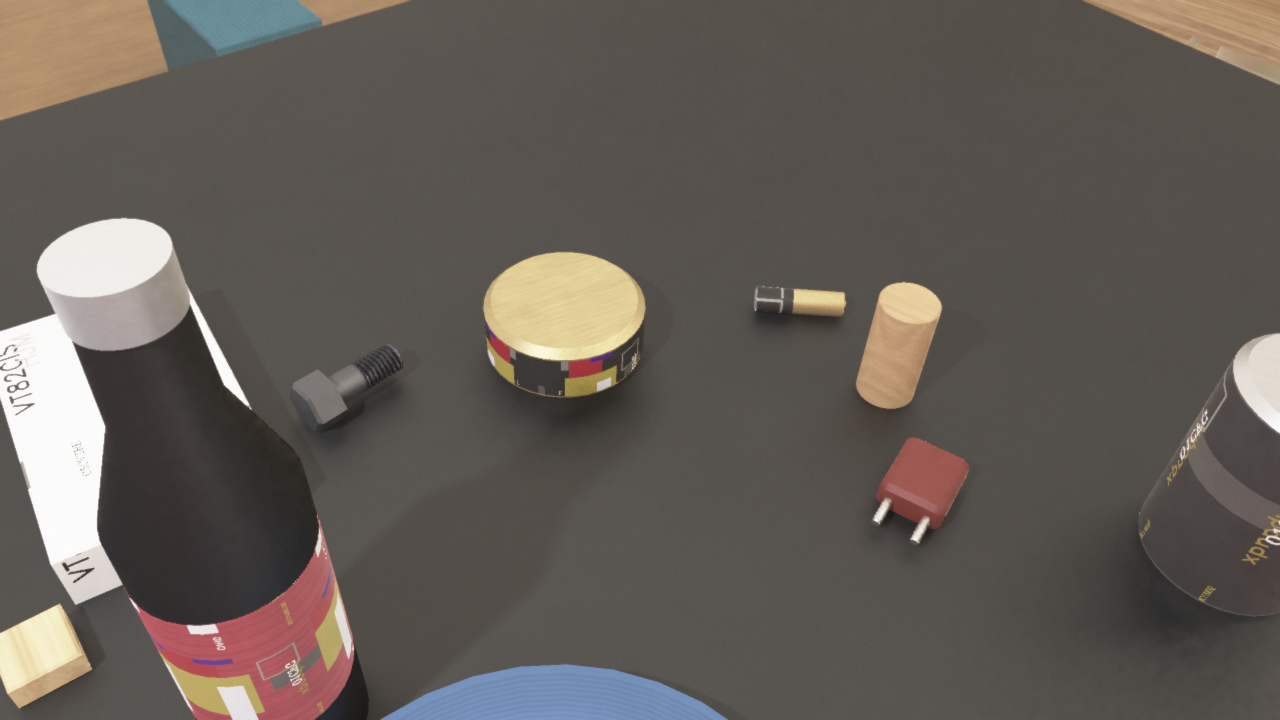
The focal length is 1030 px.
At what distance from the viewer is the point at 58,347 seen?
1.659 feet

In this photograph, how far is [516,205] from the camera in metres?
0.657

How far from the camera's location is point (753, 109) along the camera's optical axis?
2.473 feet

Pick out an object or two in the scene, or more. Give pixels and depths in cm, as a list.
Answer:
- plug (921,486): 48.4 cm
- bottle (200,494): 28.3 cm

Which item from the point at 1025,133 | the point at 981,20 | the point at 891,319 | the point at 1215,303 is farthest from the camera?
the point at 981,20

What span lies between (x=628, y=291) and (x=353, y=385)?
0.149 meters

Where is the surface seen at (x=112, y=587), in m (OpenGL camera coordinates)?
(-0.227, -0.098, -0.445)

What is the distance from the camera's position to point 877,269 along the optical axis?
2.055 ft

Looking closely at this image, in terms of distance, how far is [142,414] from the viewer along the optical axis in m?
0.265

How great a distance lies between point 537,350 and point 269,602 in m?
0.225

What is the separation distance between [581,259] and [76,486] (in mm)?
266

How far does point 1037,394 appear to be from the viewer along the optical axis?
0.555m

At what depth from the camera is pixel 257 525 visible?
0.296 metres

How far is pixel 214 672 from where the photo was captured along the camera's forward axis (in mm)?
327

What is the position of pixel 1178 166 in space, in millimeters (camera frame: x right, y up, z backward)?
(377, 135, -723)

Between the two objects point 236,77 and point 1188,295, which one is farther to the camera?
point 236,77

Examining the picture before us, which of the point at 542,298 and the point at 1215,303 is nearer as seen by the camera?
the point at 542,298

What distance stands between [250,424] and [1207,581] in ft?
1.312
